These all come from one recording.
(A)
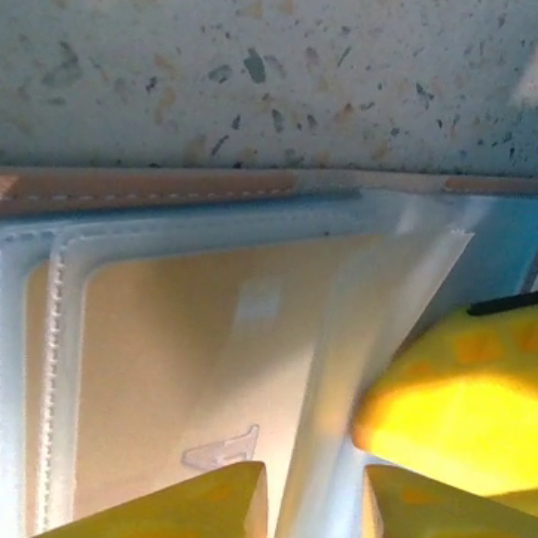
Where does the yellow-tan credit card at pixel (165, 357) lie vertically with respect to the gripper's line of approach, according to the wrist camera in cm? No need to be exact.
Move 2 cm up.
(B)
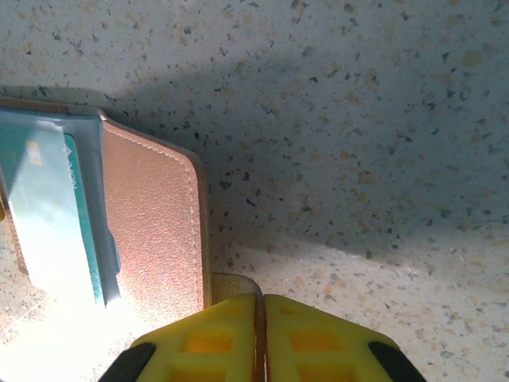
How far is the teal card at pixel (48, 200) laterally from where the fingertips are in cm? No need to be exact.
My estimate is 10 cm to the left.
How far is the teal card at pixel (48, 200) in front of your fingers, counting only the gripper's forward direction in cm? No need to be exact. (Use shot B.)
About 6 cm along the axis.
